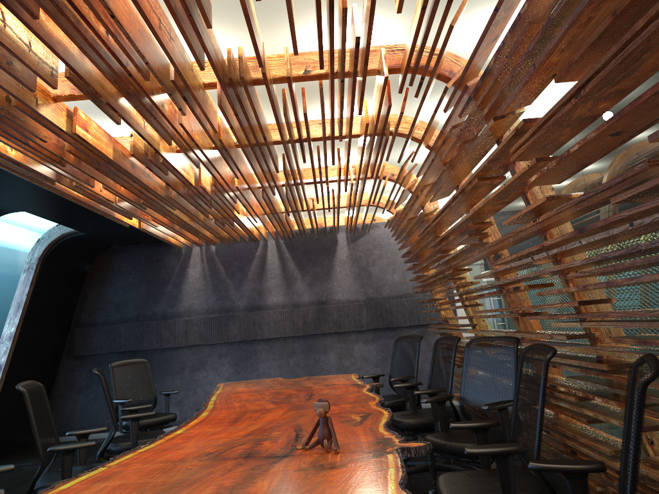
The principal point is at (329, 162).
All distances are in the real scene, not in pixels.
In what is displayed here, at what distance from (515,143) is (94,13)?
92.0 inches

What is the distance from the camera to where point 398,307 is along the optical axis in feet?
31.3

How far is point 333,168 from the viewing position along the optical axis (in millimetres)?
6831

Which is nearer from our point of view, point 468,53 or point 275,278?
point 468,53

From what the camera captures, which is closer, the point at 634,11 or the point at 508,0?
the point at 634,11

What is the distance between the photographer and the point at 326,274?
9.74m

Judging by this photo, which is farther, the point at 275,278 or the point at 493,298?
the point at 275,278

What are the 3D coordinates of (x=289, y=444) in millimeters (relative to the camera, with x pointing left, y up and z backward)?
(221, -1552, -3107)

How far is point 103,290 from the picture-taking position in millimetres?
9700

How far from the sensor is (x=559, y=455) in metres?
4.58

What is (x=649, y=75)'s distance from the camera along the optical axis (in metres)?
2.14

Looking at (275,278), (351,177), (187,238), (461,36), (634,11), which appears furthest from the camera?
(275,278)

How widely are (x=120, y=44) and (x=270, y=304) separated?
7344 millimetres

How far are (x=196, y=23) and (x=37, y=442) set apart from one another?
3.01 meters

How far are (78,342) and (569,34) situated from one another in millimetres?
9498

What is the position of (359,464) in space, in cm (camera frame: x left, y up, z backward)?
(-13, -135, -253)

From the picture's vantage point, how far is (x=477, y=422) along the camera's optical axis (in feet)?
10.7

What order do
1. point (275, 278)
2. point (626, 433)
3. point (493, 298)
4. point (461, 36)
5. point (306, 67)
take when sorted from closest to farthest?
1. point (626, 433)
2. point (306, 67)
3. point (461, 36)
4. point (493, 298)
5. point (275, 278)

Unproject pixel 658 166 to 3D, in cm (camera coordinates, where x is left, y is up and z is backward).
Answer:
(-120, -2, -206)

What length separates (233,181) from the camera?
623 cm

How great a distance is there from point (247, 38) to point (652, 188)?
3.02 m

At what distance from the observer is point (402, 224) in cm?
760

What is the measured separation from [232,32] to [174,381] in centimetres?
709
